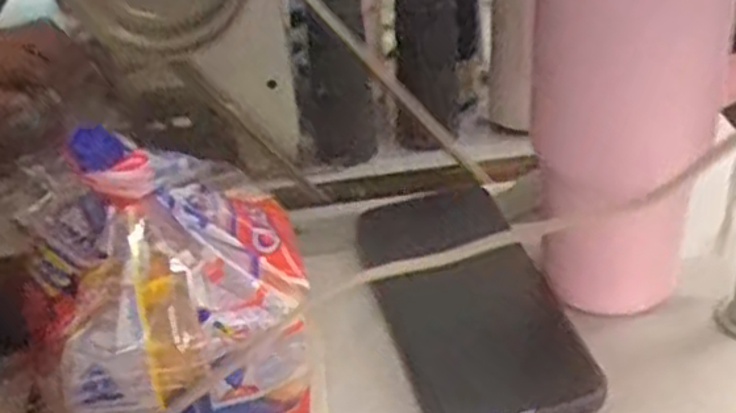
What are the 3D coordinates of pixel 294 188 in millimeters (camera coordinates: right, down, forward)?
(-45, -11, 565)

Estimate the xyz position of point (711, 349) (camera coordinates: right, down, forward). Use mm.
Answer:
(162, 67, 431)

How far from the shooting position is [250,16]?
1.629 ft

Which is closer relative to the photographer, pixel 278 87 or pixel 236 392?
pixel 236 392

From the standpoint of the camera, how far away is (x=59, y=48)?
23.71 inches

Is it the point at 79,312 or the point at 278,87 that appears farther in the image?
the point at 278,87

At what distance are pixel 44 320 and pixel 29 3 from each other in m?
0.473

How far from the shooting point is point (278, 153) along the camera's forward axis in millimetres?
574

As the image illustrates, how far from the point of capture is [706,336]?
435 mm

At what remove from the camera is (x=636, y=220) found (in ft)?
1.381

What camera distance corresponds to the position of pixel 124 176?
38.3cm

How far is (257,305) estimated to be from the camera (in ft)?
1.243

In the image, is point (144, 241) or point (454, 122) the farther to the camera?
point (454, 122)

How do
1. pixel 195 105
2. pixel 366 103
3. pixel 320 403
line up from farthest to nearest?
1. pixel 366 103
2. pixel 195 105
3. pixel 320 403

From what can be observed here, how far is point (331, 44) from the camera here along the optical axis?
0.561 m

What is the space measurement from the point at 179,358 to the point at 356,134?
25.1 centimetres

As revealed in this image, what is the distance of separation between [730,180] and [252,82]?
0.267 meters

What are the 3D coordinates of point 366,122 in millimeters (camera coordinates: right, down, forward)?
(-1, -54, 588)

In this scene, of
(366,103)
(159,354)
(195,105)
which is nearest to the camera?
(159,354)

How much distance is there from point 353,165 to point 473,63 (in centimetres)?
11.4

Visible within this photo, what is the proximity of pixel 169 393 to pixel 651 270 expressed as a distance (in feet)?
0.749

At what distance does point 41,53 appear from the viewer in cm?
58.5

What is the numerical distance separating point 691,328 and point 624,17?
0.539 feet
